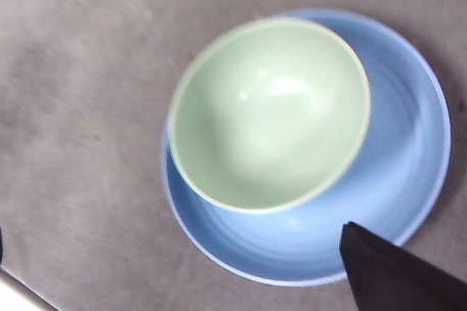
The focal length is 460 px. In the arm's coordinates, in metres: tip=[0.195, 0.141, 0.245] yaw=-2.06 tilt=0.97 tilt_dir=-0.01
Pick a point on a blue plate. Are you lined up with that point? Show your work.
Blue plate: pixel (389, 189)
Going straight down, the gripper lands at: (365, 308)
Offset right in the picture ≈ 0.028 m
Offset up in the picture ≈ 0.071 m
Picture right, in the arm's axes = (cos(yaw), sin(yaw)) = (cos(-2.06), sin(-2.06)) = (-0.470, -0.883)
Picture up, in the arm's axes = (-sin(yaw), cos(yaw)) = (0.883, -0.470)
Move = offset right × picture right + offset up × picture up = 0.028 × (-0.470, -0.883) + 0.071 × (0.883, -0.470) = (0.050, -0.058) m
New position = tip + move = (0.195, 0.141) + (0.050, -0.058) = (0.245, 0.083) m
Distance to move = √(0.050² + (-0.058)²) = 0.077 m
Lined up (within 0.02 m)? 0.077 ≥ 0.02, so no
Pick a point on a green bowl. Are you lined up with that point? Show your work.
Green bowl: pixel (270, 107)
Going straight down, the gripper lands at: (365, 308)
Offset right in the picture ≈ -0.044 m
Offset up in the picture ≈ 0.148 m
Picture right, in the arm's axes = (cos(yaw), sin(yaw)) = (cos(-2.06), sin(-2.06)) = (-0.470, -0.883)
Picture up, in the arm's axes = (-sin(yaw), cos(yaw)) = (0.883, -0.470)
Move = offset right × picture right + offset up × picture up = -0.044 × (-0.470, -0.883) + 0.148 × (0.883, -0.470) = (0.151, -0.031) m
New position = tip + move = (0.195, 0.141) + (0.151, -0.031) = (0.346, 0.110) m
Distance to move = √(0.151² + (-0.031)²) = 0.154 m
Lined up (within 0.02 m)? 0.154 ≥ 0.02, so no
